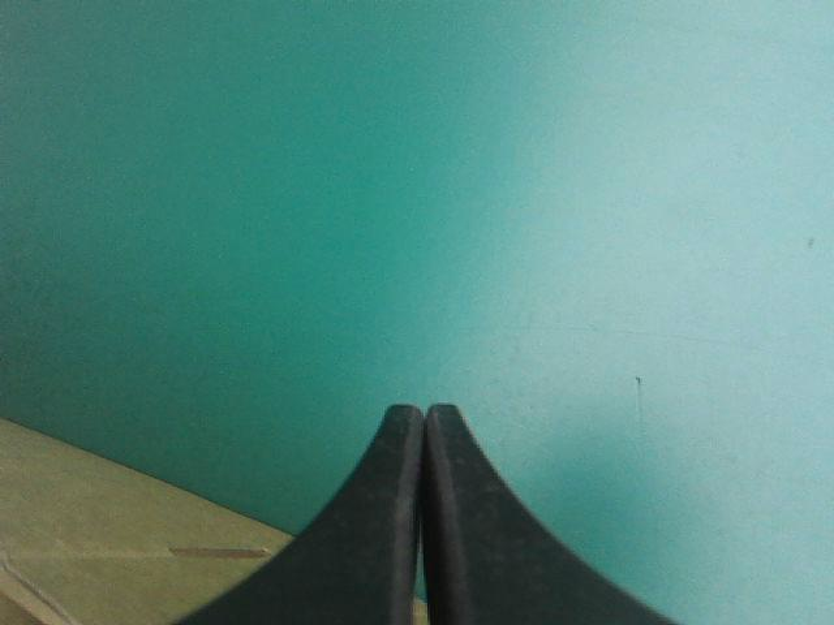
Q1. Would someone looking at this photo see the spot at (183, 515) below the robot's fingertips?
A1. Yes.

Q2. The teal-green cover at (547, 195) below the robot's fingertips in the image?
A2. No.

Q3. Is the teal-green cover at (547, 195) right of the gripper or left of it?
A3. Right, judging by the image.

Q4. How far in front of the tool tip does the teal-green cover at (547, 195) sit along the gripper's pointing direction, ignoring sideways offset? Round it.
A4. Approximately 0.19 m.

